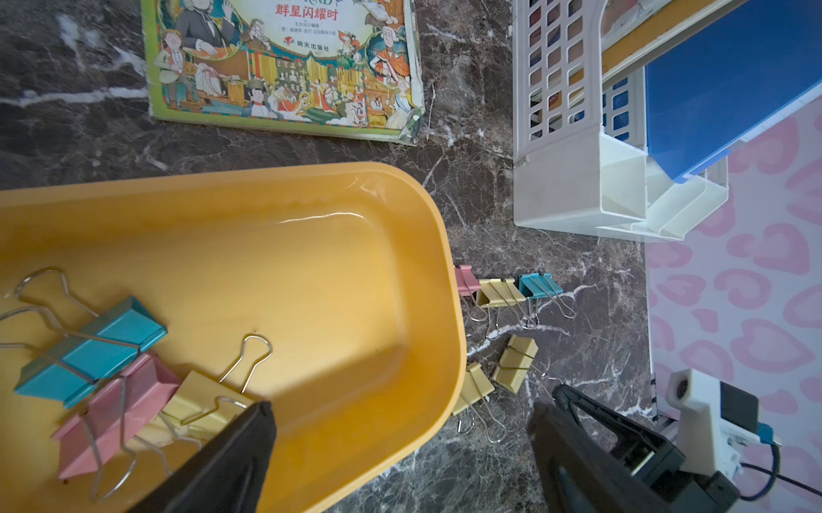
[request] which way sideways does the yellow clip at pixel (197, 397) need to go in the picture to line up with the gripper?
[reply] right
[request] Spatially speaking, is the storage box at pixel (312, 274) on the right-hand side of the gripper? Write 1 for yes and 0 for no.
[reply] 0
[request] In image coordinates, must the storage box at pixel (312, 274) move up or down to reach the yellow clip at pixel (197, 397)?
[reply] down
